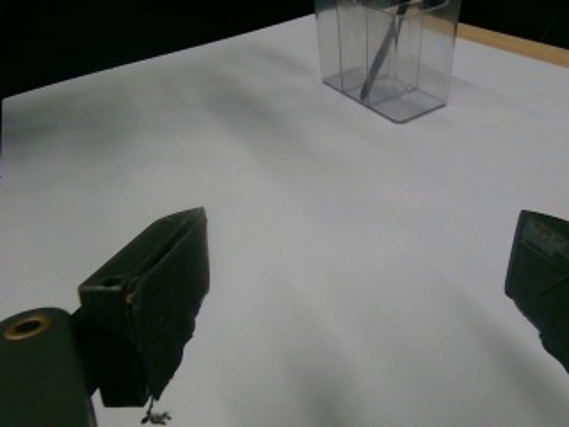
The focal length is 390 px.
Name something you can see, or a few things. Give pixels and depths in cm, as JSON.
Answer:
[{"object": "holder", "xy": [388, 54], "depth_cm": 29.4}]

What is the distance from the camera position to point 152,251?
76mm

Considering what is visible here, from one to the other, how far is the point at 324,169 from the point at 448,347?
156mm

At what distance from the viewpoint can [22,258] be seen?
264mm

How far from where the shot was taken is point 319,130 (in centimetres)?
33.0

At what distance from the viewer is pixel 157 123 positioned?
15.12 inches

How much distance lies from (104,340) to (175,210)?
0.702ft

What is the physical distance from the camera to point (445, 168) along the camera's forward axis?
0.875 feet

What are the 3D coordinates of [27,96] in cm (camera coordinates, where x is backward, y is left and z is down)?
(-48.6, 30.4, -13.9)

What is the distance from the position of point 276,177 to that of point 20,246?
178 millimetres

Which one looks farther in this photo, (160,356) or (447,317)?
(447,317)

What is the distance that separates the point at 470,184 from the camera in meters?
0.25

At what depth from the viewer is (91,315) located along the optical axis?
6.7cm

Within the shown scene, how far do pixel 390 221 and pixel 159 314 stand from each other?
185mm

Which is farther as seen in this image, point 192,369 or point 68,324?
point 192,369

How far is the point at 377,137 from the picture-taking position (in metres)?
0.31

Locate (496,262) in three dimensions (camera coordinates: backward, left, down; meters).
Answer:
(-0.199, -0.115, 0.027)

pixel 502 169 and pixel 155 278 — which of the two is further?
pixel 502 169
